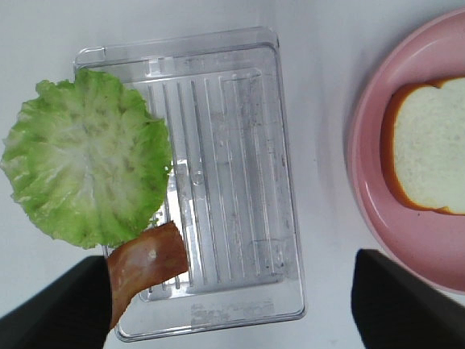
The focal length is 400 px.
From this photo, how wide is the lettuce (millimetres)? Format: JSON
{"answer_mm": 113}
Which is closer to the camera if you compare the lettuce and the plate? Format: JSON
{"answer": "lettuce"}
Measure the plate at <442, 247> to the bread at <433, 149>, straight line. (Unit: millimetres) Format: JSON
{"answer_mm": 84}
